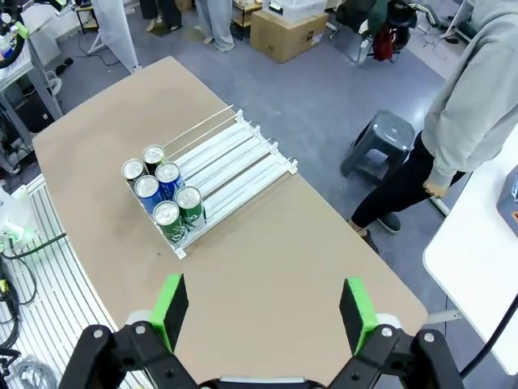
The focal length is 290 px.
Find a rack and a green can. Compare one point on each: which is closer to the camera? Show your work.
Rack: pixel (236, 164), depth ≈ 76.7 cm
Green can: pixel (166, 212), depth ≈ 54.8 cm
Comparison: 54.8 < 76.7
Closer: green can
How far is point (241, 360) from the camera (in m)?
0.565
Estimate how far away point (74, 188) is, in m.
0.708
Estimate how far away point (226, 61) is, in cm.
220.0
